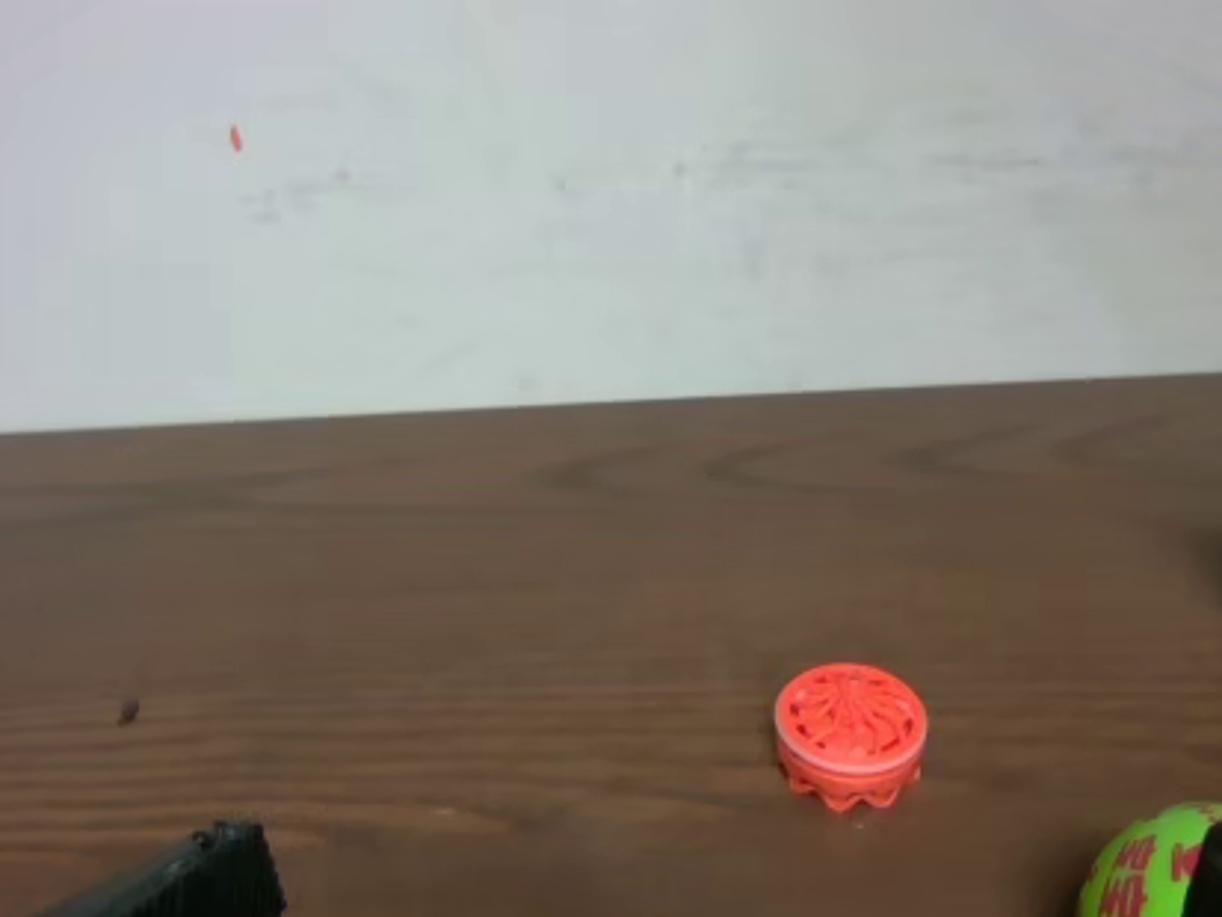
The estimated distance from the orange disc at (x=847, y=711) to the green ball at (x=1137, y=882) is 11.8 cm.
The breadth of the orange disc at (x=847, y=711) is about 5.0 cm.
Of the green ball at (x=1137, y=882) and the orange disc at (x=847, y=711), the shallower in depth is the green ball.
